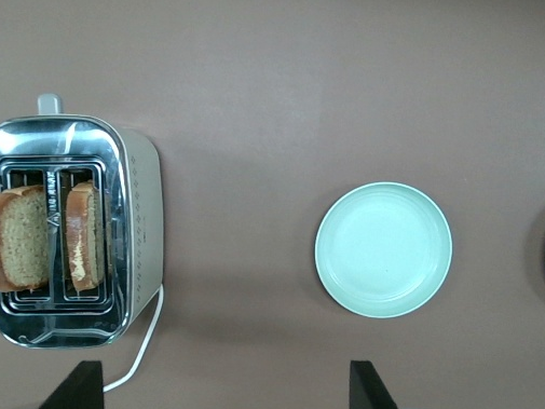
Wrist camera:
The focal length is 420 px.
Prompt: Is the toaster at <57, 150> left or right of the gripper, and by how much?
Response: 191 mm left

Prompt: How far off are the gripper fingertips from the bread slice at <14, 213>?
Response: 341 mm

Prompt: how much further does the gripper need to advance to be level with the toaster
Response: 272 mm

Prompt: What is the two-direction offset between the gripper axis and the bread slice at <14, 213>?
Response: 227 mm left and 37 mm up

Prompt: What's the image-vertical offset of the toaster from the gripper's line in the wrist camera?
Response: 100 mm up

